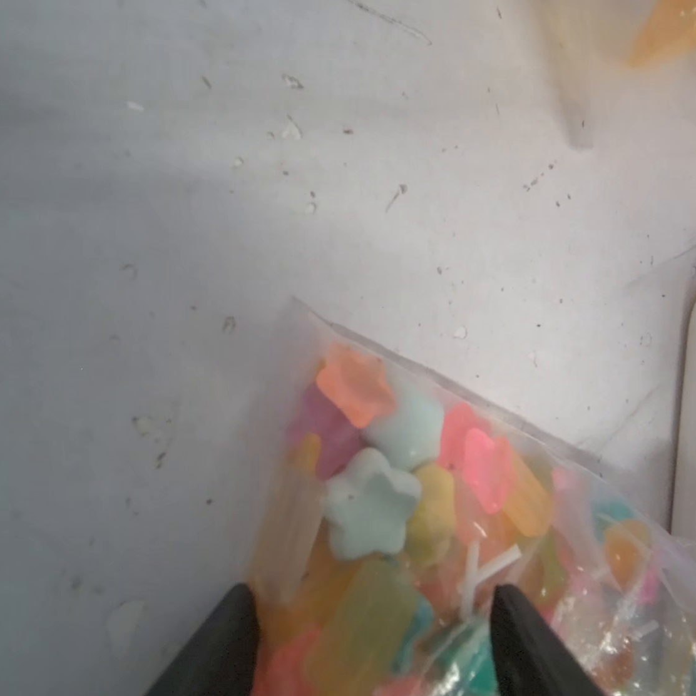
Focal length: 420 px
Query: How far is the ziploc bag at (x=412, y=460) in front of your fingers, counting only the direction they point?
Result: 2.0 centimetres
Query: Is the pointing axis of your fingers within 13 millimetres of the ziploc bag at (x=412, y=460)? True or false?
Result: false
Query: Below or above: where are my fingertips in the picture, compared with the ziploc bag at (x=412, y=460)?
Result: below
